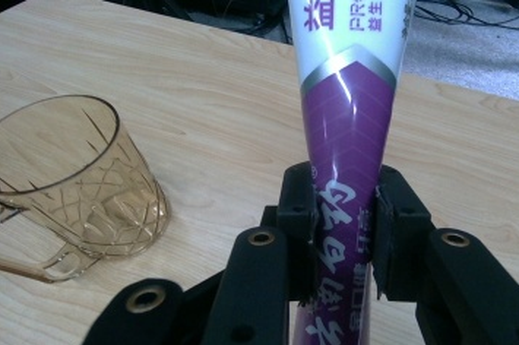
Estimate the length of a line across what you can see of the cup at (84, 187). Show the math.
Real size ≈ 12.5 cm
Edge pixels: (84, 95), (84, 271)
Size in pixels = 271 - 95 = 176 px
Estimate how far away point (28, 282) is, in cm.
23.1
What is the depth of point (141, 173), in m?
0.212
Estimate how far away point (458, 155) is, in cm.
30.5
